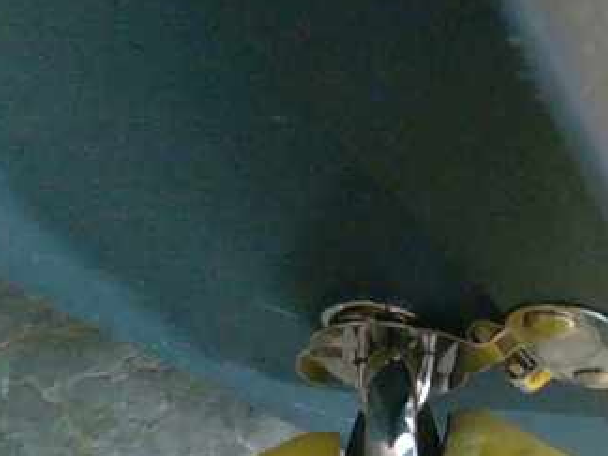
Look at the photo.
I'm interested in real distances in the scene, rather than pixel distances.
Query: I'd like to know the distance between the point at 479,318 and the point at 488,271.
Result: 1.1 cm
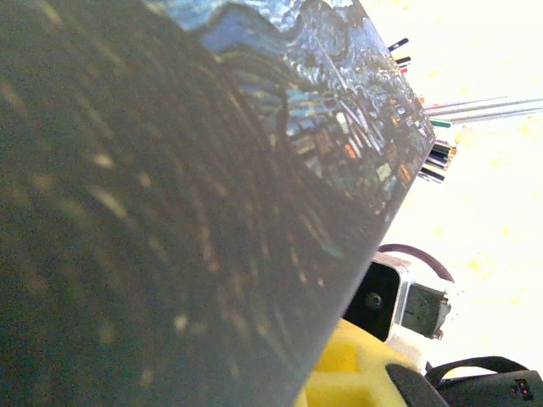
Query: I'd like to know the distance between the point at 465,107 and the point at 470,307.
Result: 42.8 cm
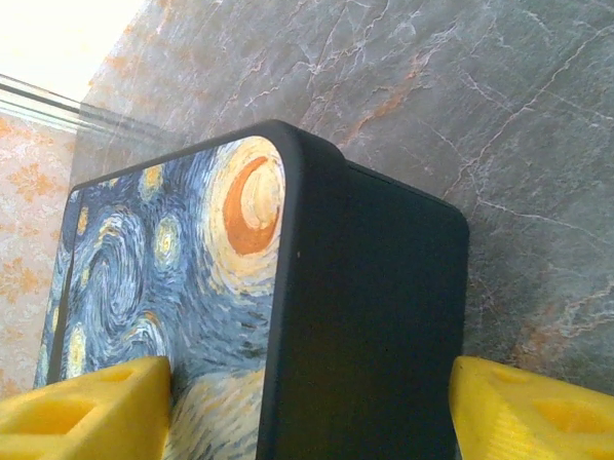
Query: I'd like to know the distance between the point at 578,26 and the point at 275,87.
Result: 14.2 cm
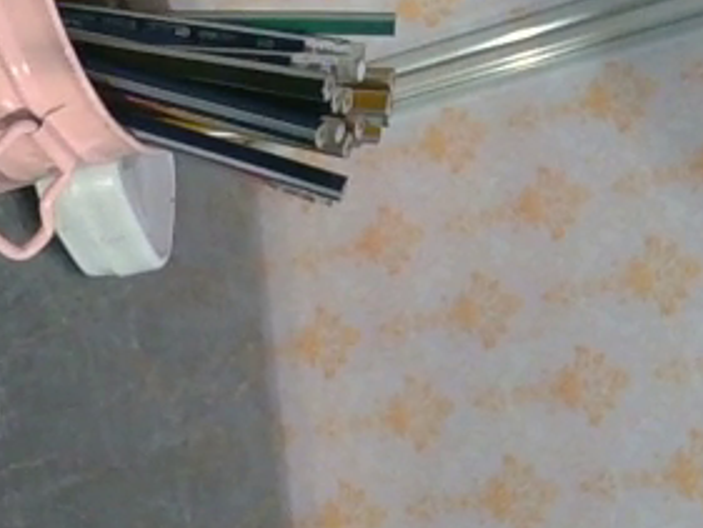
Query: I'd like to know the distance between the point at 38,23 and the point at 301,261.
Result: 57.8 cm
